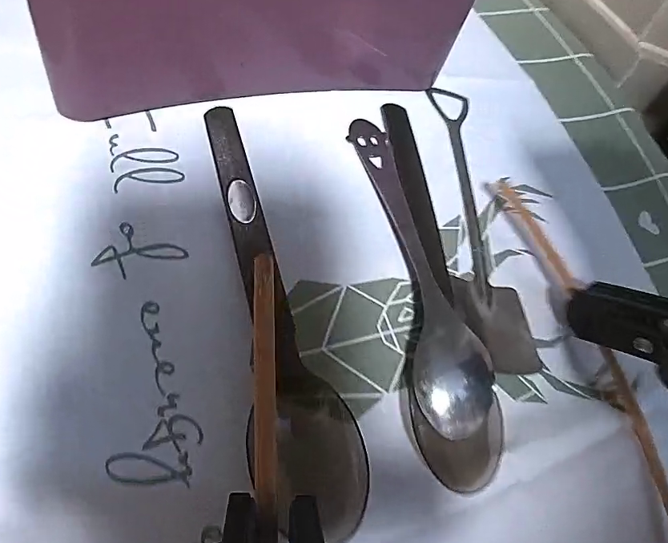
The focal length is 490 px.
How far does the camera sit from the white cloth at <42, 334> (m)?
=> 0.14 m
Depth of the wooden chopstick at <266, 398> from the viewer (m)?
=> 0.14 m
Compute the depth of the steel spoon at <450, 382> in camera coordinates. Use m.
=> 0.16 m
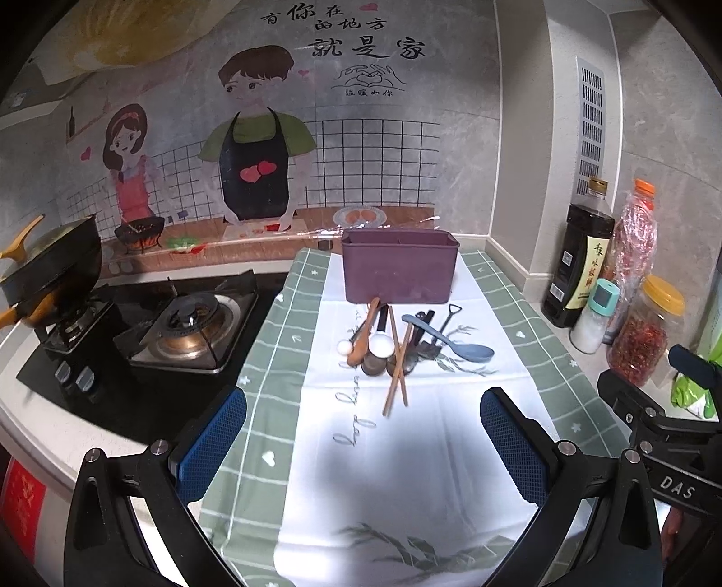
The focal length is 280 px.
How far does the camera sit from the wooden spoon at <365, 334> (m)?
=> 0.39 m
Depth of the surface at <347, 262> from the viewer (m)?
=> 0.44 m
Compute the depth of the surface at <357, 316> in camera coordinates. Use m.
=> 0.45 m
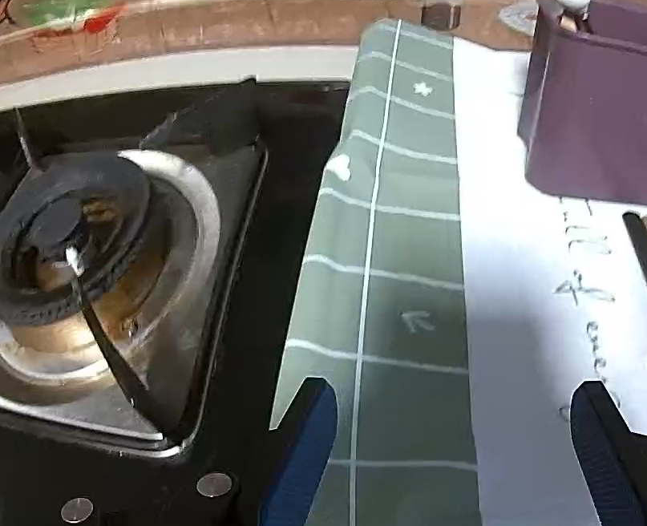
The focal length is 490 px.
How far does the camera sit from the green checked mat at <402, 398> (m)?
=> 0.20 m
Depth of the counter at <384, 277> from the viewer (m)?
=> 0.24 m
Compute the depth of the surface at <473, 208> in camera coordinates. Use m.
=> 0.27 m
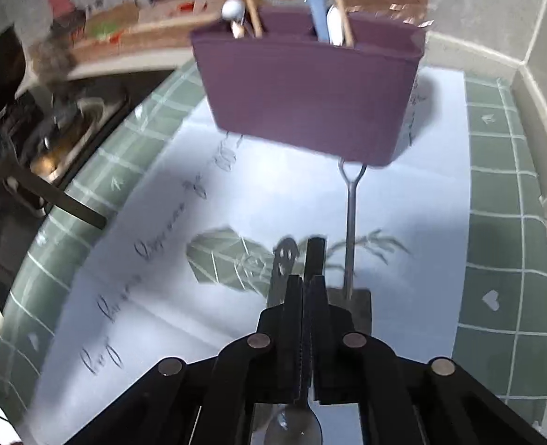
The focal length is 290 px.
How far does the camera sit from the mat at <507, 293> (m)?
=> 0.15 m
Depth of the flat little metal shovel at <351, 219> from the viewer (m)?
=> 0.21 m
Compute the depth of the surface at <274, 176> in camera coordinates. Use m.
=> 0.24 m
